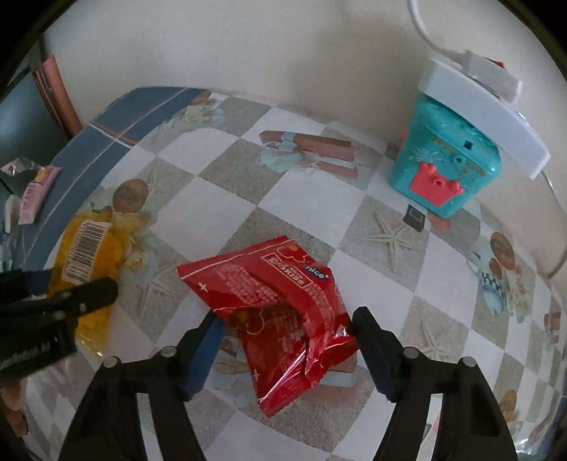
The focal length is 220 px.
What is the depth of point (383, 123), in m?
0.183
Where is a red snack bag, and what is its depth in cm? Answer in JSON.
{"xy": [283, 304], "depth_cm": 9.3}
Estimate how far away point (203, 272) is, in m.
0.099
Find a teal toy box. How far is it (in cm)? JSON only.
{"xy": [446, 159], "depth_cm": 11.1}
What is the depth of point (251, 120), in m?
0.202
